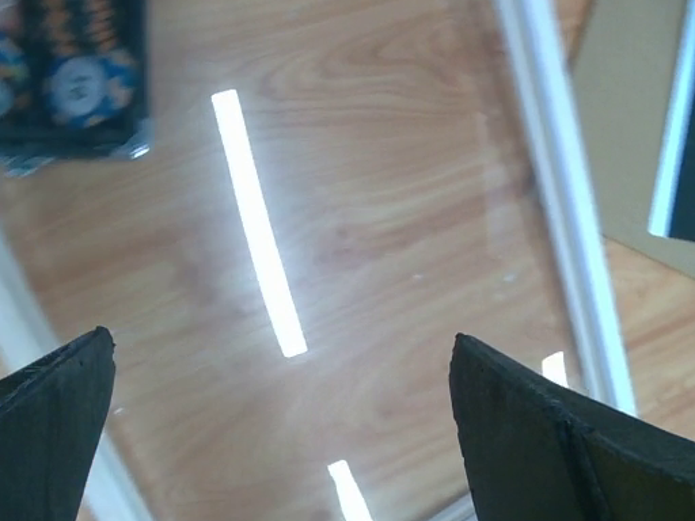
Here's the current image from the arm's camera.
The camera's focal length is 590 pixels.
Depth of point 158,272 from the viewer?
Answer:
0.317 meters or so.
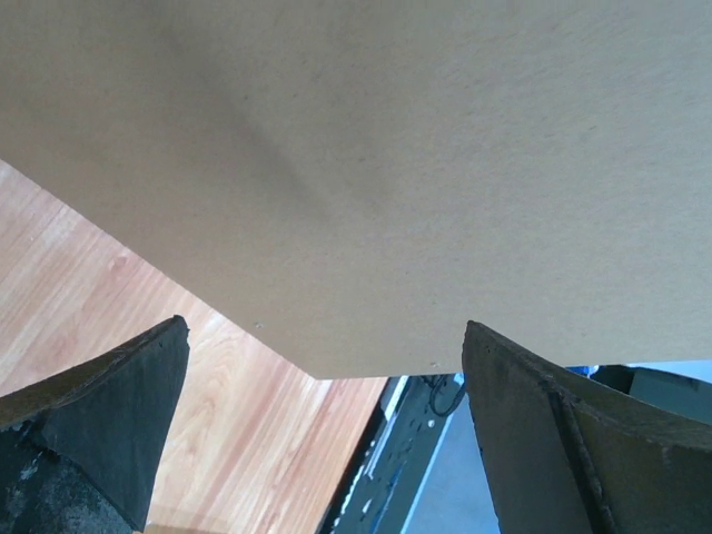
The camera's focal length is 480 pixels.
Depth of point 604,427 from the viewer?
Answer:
0.076 meters or so.
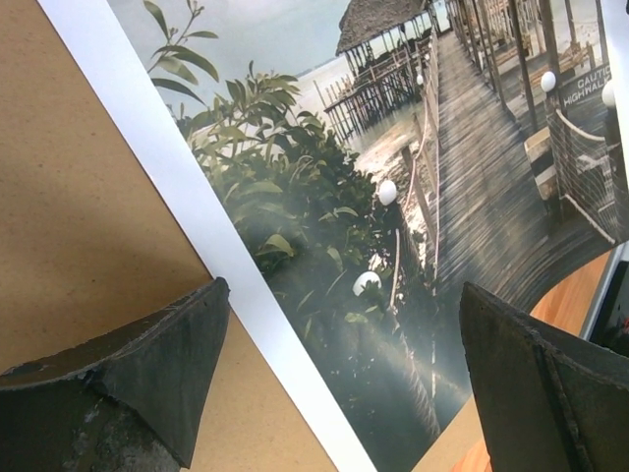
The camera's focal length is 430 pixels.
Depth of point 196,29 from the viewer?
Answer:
0.137 meters or so.
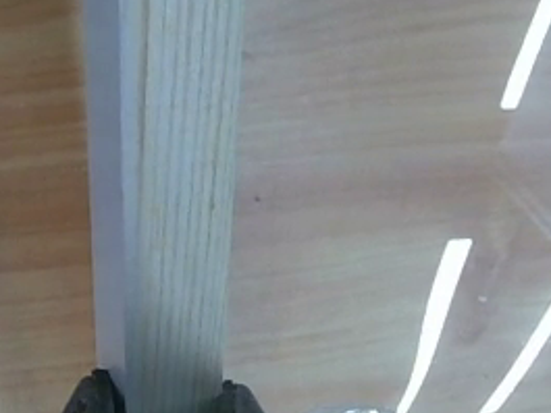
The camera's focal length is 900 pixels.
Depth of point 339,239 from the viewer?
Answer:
0.197 meters or so.
